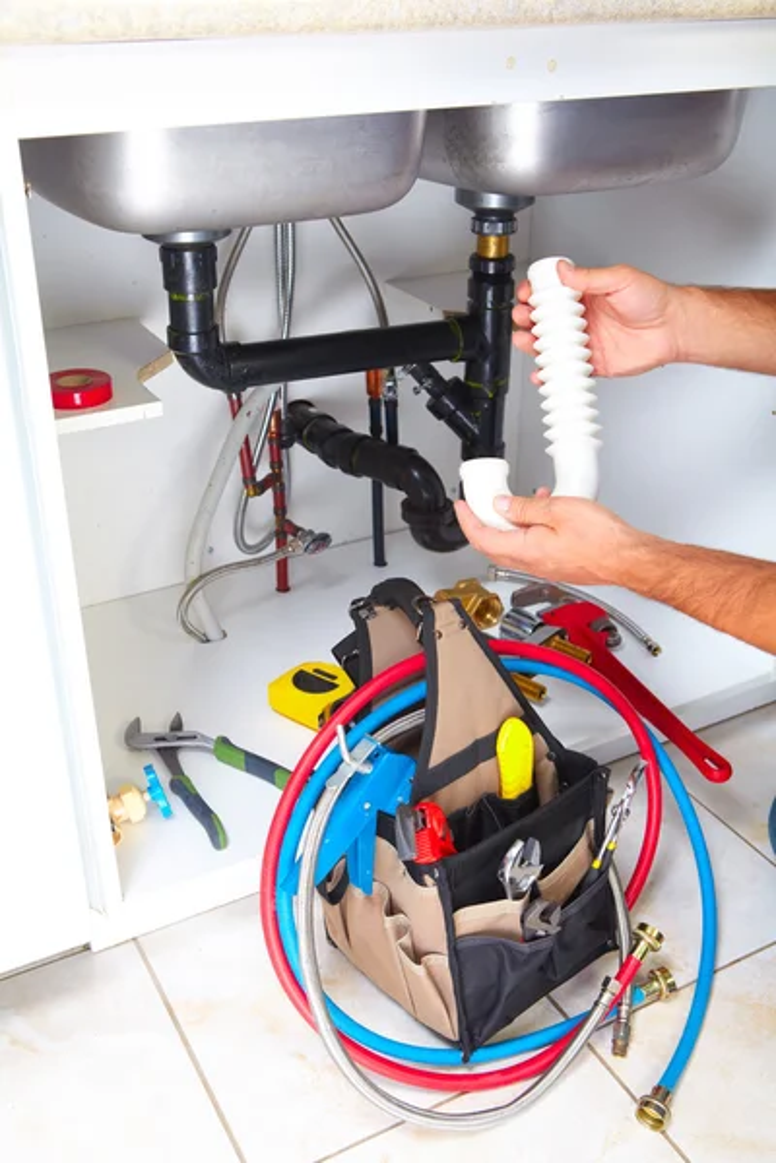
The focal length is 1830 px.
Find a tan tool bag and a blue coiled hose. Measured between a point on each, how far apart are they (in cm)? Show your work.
Tan tool bag: at (462, 890), depth ≈ 147.5 cm
Blue coiled hose: at (557, 1028), depth ≈ 153.1 cm
Gap in the image plane ≈ 14.9 cm
Depth gap = 153.1 - 147.5 = 5.6 cm
Total distance = √(gap in the image plane² + depth gap²) = √(14.9² + 5.6²) = 15.9 cm
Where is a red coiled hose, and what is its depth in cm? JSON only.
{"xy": [307, 770], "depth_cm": 149.4}
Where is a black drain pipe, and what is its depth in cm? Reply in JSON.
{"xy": [288, 351], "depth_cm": 172.3}
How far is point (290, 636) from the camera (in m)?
2.047
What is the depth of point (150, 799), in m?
1.731
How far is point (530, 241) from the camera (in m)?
2.233
